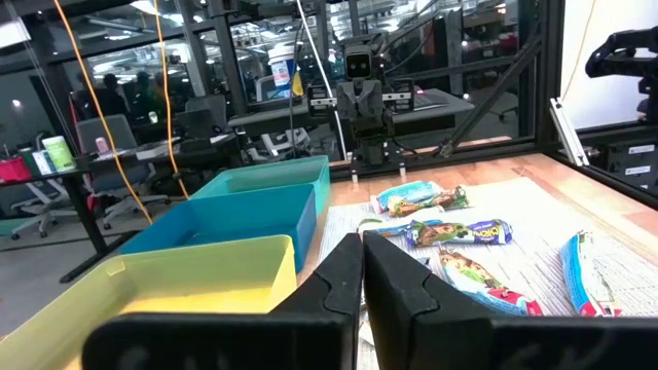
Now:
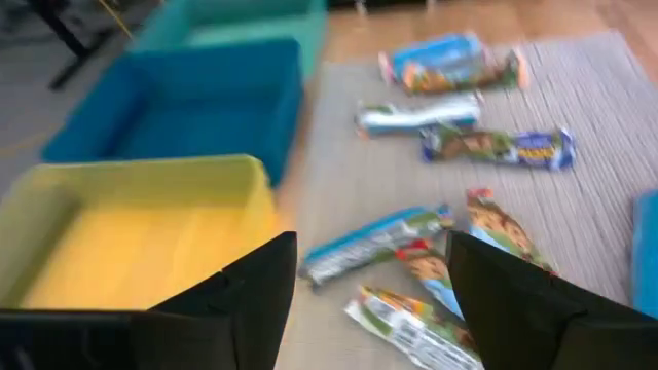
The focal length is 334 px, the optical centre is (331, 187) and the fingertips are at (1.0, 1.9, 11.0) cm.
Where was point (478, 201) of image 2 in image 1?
[447, 252]
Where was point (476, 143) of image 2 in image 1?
[443, 229]
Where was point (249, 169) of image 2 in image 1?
[283, 245]
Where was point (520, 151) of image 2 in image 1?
[474, 232]
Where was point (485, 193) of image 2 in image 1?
[452, 249]
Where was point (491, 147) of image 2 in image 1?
[454, 230]
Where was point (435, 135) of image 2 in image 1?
[413, 228]
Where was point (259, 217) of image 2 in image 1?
[287, 284]
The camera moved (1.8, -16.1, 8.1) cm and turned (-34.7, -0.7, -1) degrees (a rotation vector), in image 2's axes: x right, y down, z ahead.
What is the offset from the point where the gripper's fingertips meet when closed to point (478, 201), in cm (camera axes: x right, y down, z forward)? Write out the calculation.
Same point in image 1: (447, 252)
Lens distortion: small
Corrected for the turn = (447, 252) rotated by (34.7, 0.7, 1) degrees = (461, 43)
Disparity in y = 43 - 201 = -158 px
Pixels from centre = 43 - 187 = -144 px
Depth = (focal length * move down - pixels from centre * move ahead) / disparity = (334 * (-16.1) - (-144) * 8.1) / (-158) = (-5377.4 - (-1166.4)) / (-158) = -4211 / (-158) = 26.7 cm
Right of the camera = (x - centre x) * depth / focal length = (478 - 331) * 26.7 / 334 = 11.8 cm
Down from the camera = (y - centre y) * depth / focal length = (201 - 187) * 26.7 / 334 = 1.1 cm
From the fingertips = (right, down, depth) - fingertips = (11.8, 1.1, 26.7) - (1.0, 1.9, 11.0) = (10.8, -0.8, 15.7) cm
Between the fingers? no
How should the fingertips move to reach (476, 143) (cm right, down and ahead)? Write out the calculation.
Same point in image 1: (443, 229)
Lens distortion: small
Corrected for the turn = (443, 229) rotated by (34.7, 0.7, 1) degrees = (462, 15)
Disparity in y = 15 - 143 = -128 px
Pixels from centre = 15 - 187 = -172 px
Depth = (focal length * move down - pixels from centre * move ahead) / disparity = (334 * (-16.1) - (-172) * 8.1) / (-128) = (-5377.4 - (-1393.2)) / (-128) = -3984.2 / (-128) = 31.1 cm
Right of the camera = (x - centre x) * depth / focal length = (476 - 331) * 31.1 / 334 = 13.5 cm
Down from the camera = (y - centre y) * depth / focal length = (143 - 187) * 31.1 / 334 = -4.1 cm
From the fingertips = (right, down, depth) - fingertips = (13.5, -4.1, 31.1) - (1.0, 1.9, 11.0) = (12.5, -6.0, 20.1) cm
Between the fingers? no
